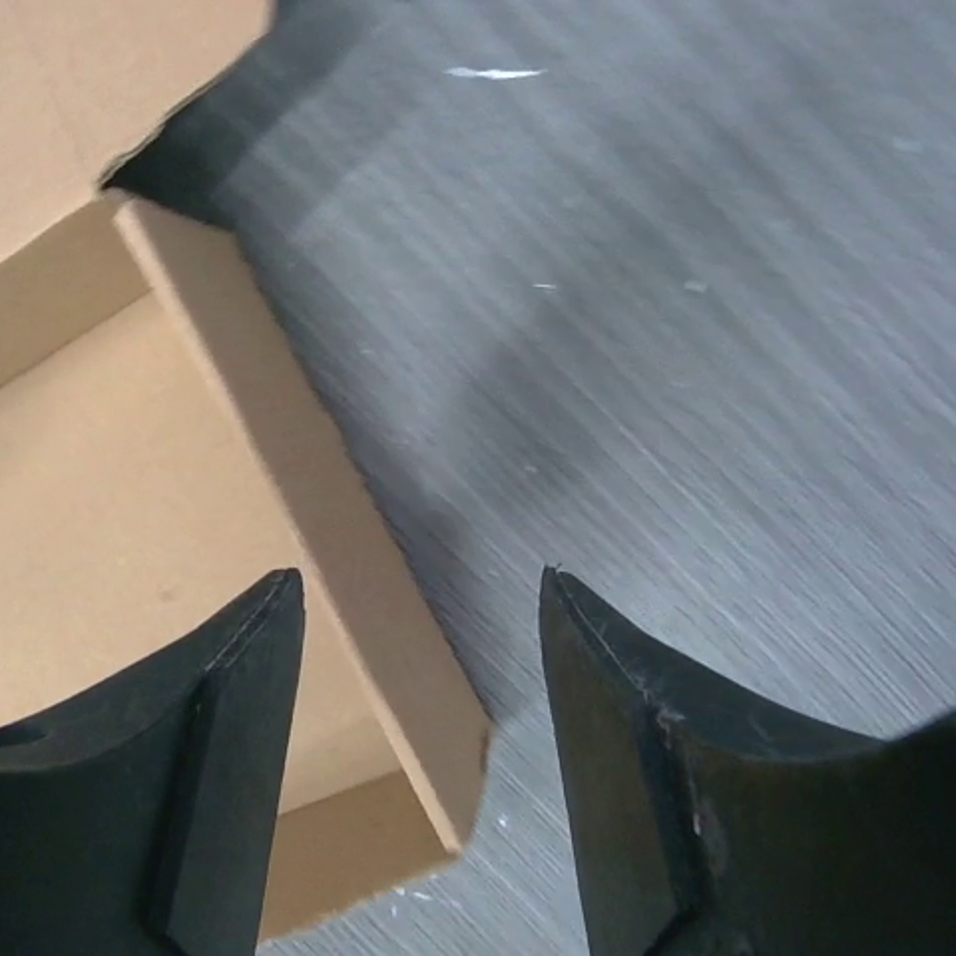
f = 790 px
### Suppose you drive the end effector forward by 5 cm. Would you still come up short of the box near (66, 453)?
yes

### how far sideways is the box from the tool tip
left by 12.1 cm

